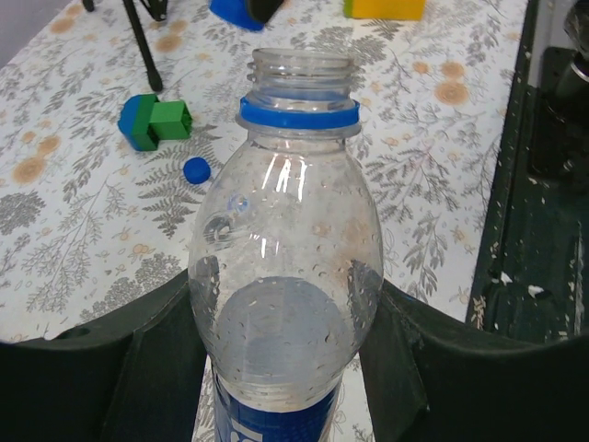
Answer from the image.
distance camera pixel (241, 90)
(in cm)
47.3 cm
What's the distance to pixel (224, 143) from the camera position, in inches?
17.1 in
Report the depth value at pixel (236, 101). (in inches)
18.3 in
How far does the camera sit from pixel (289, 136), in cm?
8.3 cm
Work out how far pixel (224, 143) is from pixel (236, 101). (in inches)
2.7 in
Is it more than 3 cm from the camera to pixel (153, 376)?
yes
